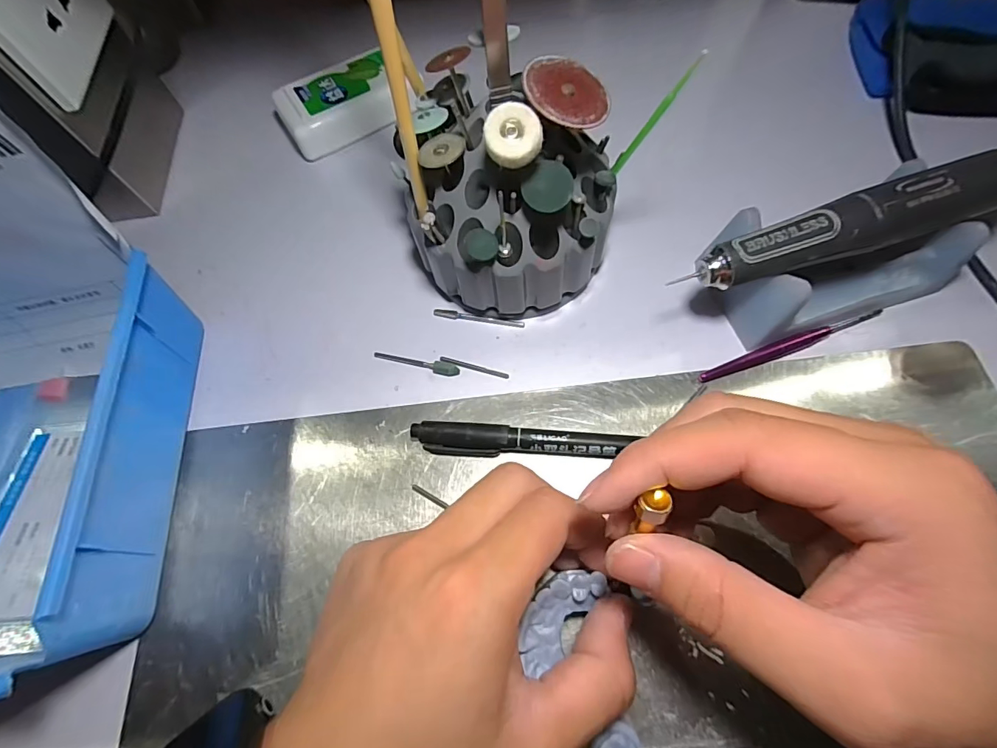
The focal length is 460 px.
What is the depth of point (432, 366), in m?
0.238
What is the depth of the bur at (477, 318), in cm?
25.0
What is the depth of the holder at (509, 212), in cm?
21.9
